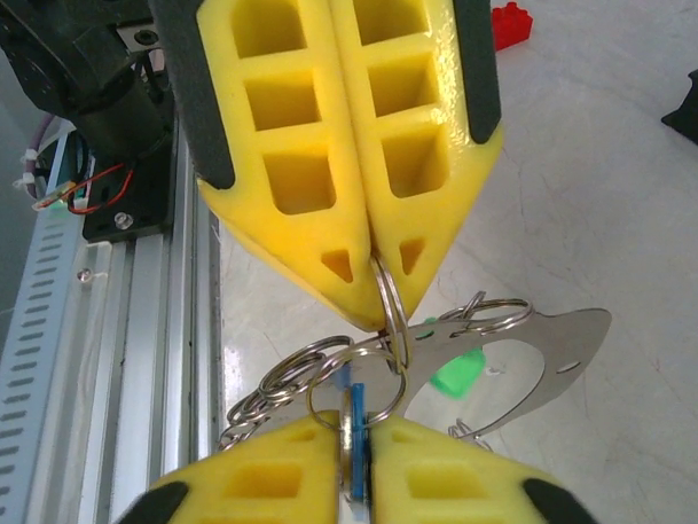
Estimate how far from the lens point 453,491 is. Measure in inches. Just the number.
2.8
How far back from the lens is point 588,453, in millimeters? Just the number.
237
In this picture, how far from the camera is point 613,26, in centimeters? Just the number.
41.6
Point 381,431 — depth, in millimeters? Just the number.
80
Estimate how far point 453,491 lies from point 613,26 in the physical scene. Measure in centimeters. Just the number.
48.6
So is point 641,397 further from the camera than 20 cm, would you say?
yes
